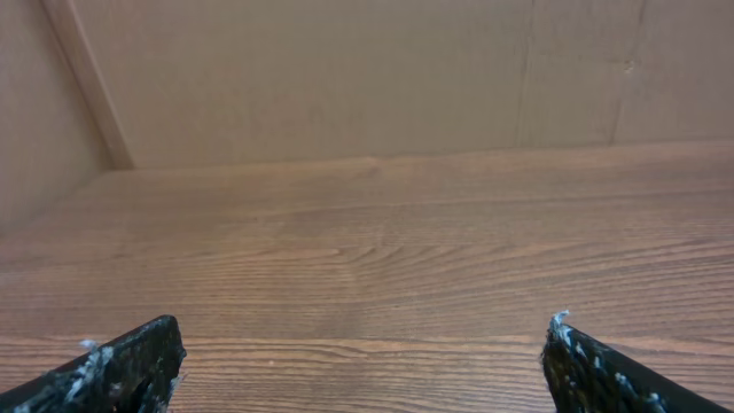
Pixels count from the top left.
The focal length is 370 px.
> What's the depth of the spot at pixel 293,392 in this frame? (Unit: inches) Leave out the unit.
10.5
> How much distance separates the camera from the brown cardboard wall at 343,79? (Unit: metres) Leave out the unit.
0.572
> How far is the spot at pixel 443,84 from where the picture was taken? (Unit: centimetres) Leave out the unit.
56.3
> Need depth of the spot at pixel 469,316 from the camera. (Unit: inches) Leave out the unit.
12.3
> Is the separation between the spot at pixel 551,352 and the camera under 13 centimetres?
Yes
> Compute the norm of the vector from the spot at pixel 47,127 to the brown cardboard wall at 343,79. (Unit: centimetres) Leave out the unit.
47.5
